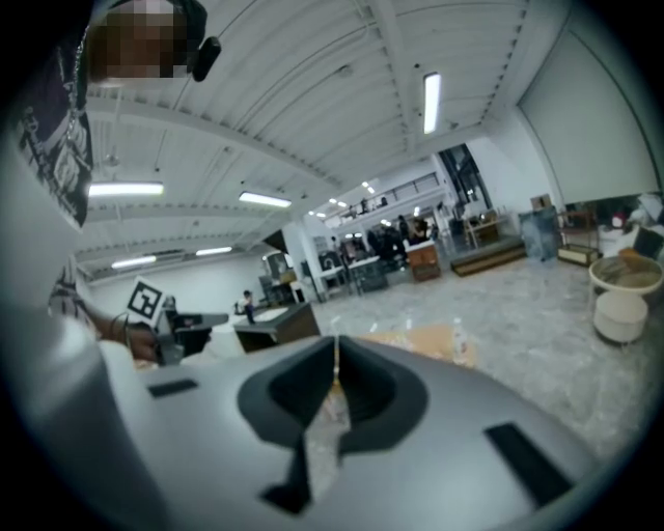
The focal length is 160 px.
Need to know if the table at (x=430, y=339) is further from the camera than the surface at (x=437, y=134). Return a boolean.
false

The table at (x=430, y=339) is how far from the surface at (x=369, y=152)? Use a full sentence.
Between the surface at (x=369, y=152) and the table at (x=430, y=339), the distance is 3.4 metres.

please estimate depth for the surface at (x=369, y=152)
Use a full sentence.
The surface at (x=369, y=152) appears at a camera distance of 2.8 metres.

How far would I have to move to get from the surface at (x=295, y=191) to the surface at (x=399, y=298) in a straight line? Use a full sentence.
The actual distance between the surface at (x=295, y=191) and the surface at (x=399, y=298) is close to 3.3 metres.

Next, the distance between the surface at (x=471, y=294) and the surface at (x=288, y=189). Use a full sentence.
The vector from the surface at (x=471, y=294) to the surface at (x=288, y=189) has a length of 4.0 metres.

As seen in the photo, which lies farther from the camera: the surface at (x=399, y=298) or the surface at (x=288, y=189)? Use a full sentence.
Of the surface at (x=399, y=298) and the surface at (x=288, y=189), the more distant from the viewpoint is the surface at (x=288, y=189).

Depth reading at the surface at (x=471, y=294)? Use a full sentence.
The surface at (x=471, y=294) is at a depth of 1.8 metres.

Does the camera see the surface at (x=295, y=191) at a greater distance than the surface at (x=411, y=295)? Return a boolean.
true

